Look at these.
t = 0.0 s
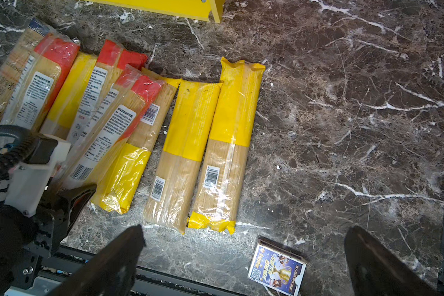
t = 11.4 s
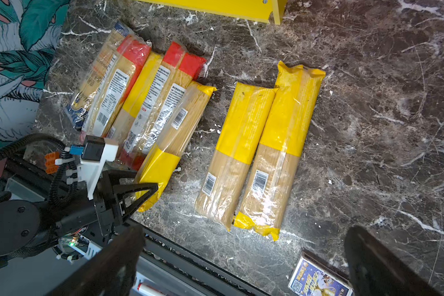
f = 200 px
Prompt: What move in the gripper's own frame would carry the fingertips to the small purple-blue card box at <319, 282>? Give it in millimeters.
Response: Right 133 millimeters, down 307 millimeters, forward 138 millimeters.

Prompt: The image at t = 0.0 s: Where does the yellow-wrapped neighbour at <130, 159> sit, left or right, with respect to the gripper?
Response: Left.

